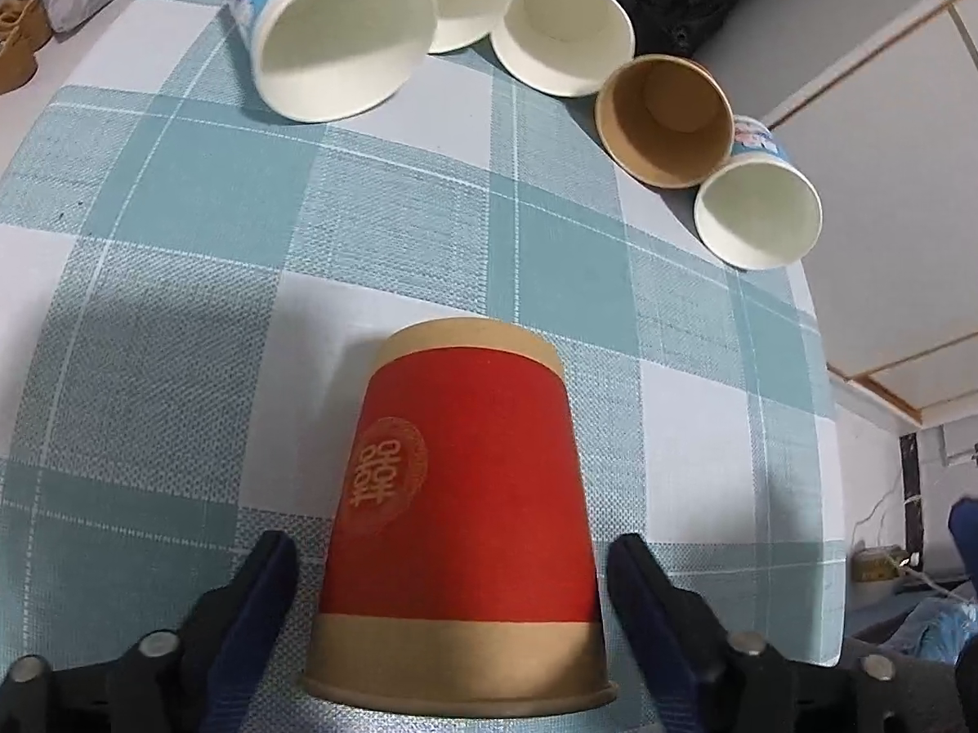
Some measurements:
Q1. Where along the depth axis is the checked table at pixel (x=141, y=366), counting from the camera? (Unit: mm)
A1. approximately 126 millimeters

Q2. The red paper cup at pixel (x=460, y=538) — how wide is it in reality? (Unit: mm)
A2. approximately 53 millimeters

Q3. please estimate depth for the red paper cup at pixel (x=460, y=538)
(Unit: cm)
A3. approximately 8.7 centimeters

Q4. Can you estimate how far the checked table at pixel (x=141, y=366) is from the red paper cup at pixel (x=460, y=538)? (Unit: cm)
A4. approximately 10.5 centimeters

